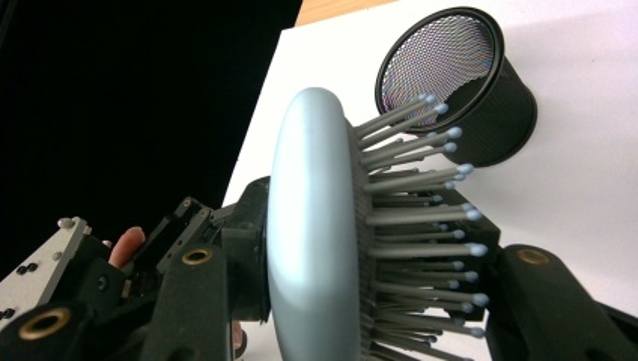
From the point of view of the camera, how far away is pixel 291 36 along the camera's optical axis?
554 mm

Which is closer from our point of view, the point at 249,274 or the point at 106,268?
the point at 249,274

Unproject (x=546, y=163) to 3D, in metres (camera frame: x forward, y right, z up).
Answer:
(0.243, 0.171, 0.012)

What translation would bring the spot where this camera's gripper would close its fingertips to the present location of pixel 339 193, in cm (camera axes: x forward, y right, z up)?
(-4.9, -0.5, 0.4)

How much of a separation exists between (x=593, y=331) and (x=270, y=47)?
1.347m

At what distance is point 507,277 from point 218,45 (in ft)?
3.879

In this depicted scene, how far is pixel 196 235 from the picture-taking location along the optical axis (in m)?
0.203

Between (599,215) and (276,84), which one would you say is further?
(276,84)

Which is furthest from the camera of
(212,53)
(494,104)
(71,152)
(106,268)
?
(212,53)

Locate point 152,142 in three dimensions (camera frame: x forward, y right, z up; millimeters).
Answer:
(944, -480, 109)

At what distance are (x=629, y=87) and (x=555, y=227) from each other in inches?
4.15

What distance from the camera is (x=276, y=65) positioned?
56.4cm

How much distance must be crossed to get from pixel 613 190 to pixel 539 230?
50mm

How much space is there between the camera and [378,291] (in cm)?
7.4

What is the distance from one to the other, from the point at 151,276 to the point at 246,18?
3.834 feet

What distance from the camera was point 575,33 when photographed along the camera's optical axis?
9.85 inches

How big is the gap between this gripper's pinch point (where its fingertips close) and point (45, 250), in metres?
0.149

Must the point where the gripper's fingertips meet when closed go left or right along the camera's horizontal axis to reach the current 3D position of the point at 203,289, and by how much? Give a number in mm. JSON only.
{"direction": "left", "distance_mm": 30}

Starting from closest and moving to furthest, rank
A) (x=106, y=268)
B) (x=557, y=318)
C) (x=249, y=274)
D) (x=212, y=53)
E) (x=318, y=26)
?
1. (x=557, y=318)
2. (x=249, y=274)
3. (x=106, y=268)
4. (x=318, y=26)
5. (x=212, y=53)

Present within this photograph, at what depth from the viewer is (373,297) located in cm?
7.4

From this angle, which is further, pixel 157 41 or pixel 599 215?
pixel 157 41

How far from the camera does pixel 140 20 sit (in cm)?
90.8

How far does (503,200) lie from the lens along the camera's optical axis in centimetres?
25.8

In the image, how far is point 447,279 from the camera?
7.3cm

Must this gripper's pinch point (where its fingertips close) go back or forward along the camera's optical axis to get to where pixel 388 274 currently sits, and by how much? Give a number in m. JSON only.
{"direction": "back", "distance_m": 0.035}

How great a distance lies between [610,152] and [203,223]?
0.273m

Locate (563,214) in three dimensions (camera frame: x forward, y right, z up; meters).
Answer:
(0.229, 0.173, -0.024)
